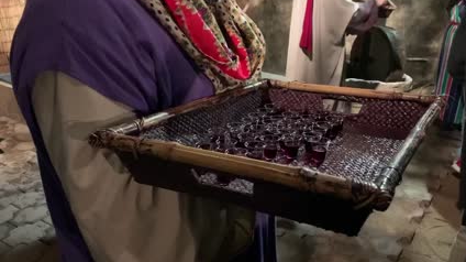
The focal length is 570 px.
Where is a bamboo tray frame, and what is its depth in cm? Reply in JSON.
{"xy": [267, 173], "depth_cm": 71.9}
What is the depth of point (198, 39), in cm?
96.0
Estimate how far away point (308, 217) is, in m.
0.738
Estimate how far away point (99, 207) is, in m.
0.880
